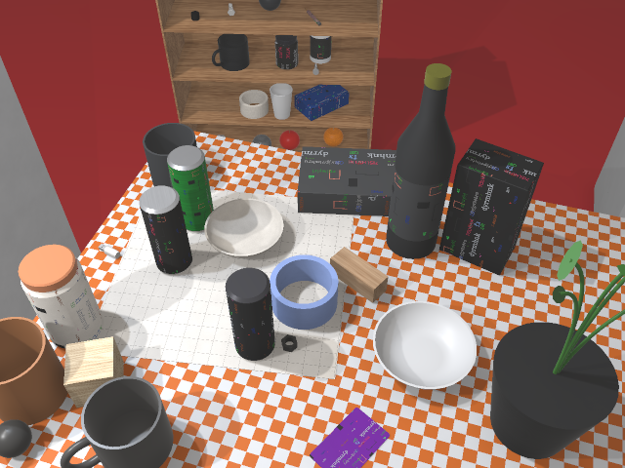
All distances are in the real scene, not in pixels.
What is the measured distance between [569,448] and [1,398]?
0.66 meters

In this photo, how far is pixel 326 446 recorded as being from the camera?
0.77 meters

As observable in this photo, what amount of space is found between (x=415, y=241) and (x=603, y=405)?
0.34 metres

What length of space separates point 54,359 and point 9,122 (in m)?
0.66

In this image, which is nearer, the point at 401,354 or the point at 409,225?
the point at 401,354

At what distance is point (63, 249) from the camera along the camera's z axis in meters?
0.80

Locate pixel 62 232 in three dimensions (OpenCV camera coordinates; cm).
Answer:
(-57.9, -0.3, 151.7)

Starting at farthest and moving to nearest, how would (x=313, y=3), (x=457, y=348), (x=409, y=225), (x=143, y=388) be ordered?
(x=313, y=3), (x=409, y=225), (x=457, y=348), (x=143, y=388)

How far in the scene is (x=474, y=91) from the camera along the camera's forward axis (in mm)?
2496

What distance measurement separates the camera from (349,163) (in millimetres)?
1041

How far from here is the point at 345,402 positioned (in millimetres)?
812

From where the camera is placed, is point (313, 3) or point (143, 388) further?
point (313, 3)

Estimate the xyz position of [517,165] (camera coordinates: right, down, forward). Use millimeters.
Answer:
(266, -90, 851)

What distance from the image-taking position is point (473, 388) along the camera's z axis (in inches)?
32.45

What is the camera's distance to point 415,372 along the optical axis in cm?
83.5

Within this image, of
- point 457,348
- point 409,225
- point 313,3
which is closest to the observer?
point 457,348

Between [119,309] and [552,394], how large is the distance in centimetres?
56.8

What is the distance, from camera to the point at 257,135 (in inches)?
91.15

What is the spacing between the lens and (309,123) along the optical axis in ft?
6.88

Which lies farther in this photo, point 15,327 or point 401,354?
point 401,354

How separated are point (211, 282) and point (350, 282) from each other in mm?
199

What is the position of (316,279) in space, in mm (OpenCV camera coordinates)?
(6, 65, 930)

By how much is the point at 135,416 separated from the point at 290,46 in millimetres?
1406
